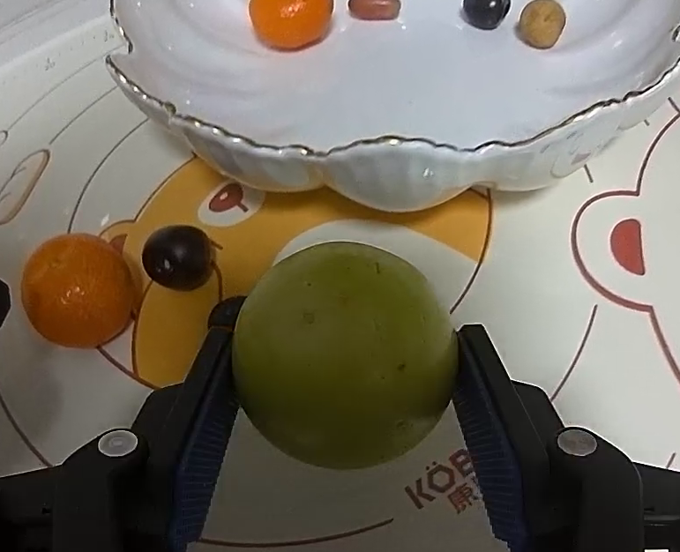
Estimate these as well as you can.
Is distance camera to the white bowl seen at (248, 117) smaller than 200 millimetres? True or false?

false

i need the depth for the orange seen at (78, 289)
Use millimetres. No need to be exact. Leave out the unit.

180

Need depth of the green fruit seen at (344, 354) from the camera. Use millimetres. No need to be exact. Leave out the unit.

96

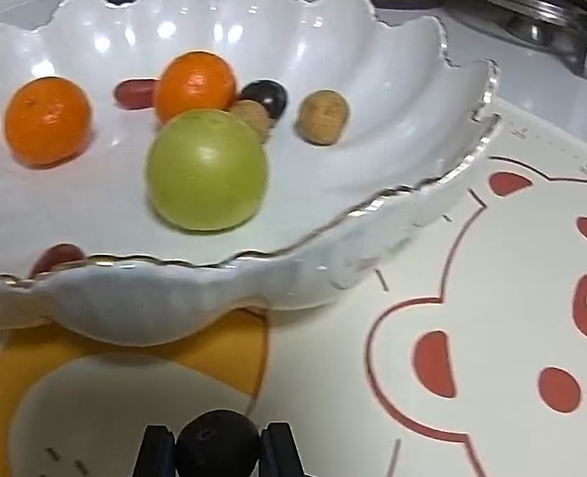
Is distance camera to the small dark round fruit seen at (217, 451) smaller than 200 millimetres? True or false?

true

i need the depth for the red date seen at (137, 92)
Use millimetres. No need to be exact. Leave out the unit.

289

Need depth of the surface at (520, 335) from the camera. Use millimetres. No need to be exact. Leave out the unit.

187

